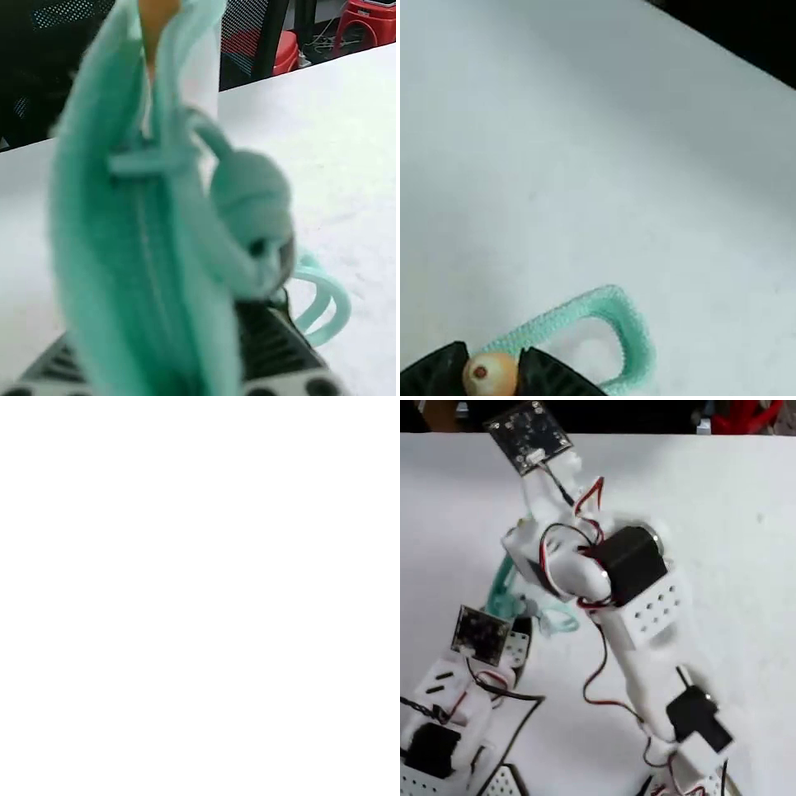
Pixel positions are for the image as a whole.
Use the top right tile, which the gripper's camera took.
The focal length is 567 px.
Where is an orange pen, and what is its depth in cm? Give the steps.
Location: (490, 381)
Edges: (462, 382), (516, 382)
Size in the image = 516 - 462 = 54 px
Physical size ~ 1.2 cm
Distance = focal length * physical size / size in the image = 567 * 1.2 / 54 = 12.6 cm
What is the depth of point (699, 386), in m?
0.332
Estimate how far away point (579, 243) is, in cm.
36.0
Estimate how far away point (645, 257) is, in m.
0.357
